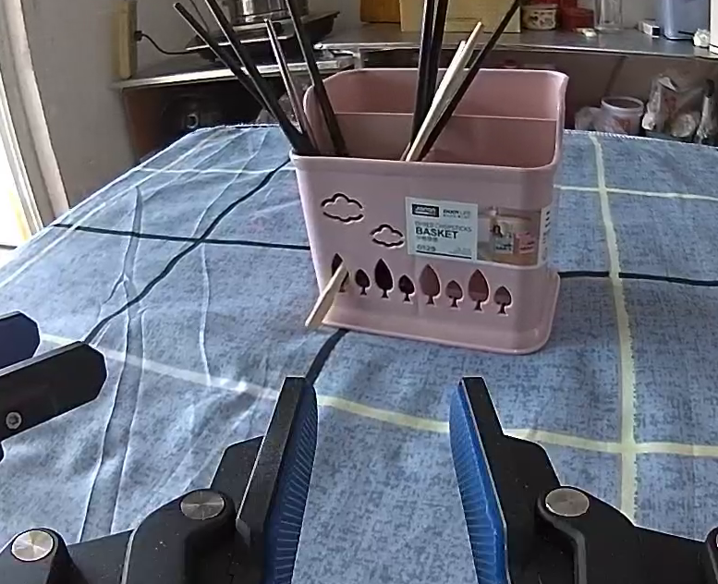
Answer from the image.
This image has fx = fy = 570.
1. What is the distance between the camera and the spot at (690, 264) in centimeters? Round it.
Approximately 36 centimeters.
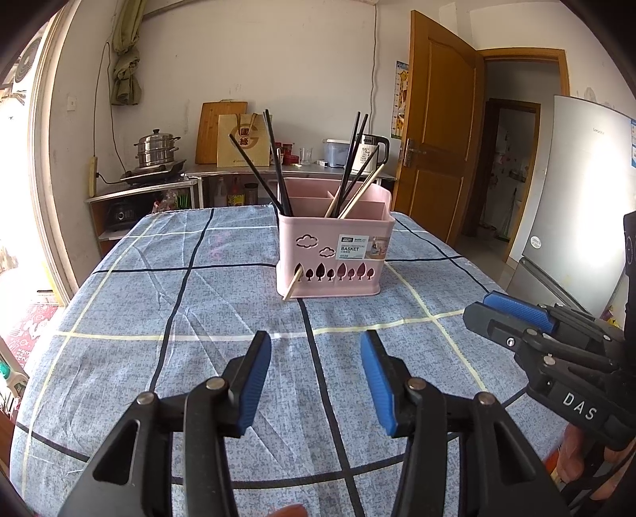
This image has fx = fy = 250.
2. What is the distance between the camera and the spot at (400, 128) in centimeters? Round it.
Approximately 158 centimeters.
